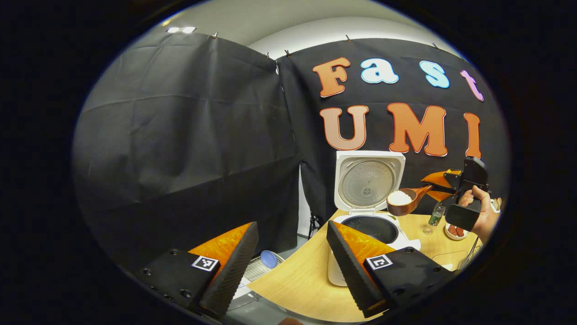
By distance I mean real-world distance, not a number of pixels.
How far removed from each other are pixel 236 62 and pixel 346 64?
0.714 m

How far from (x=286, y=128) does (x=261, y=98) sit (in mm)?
313

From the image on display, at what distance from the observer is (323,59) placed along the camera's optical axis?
0.816 meters

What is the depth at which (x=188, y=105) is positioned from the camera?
1.457ft

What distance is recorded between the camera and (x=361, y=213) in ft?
1.574

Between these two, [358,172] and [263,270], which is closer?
[358,172]

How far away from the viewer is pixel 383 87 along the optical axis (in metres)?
0.603

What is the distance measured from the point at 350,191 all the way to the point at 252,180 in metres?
0.479

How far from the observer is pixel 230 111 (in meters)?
0.637

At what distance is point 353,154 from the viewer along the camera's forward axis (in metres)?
0.414

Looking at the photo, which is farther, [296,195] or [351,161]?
[296,195]

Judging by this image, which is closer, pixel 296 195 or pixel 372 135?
pixel 372 135

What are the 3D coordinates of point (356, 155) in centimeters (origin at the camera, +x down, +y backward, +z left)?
(-2.4, -40.9, -20.6)

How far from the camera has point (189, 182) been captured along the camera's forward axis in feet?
1.457

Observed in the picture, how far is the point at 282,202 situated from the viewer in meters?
1.008

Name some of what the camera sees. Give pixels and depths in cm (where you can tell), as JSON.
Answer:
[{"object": "open rice cooker", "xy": [369, 227], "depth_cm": 45.1}, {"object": "wooden spoon", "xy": [404, 201]}]

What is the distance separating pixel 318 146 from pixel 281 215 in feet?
2.140

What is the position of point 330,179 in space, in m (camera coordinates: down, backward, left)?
(0.141, -1.049, -0.315)
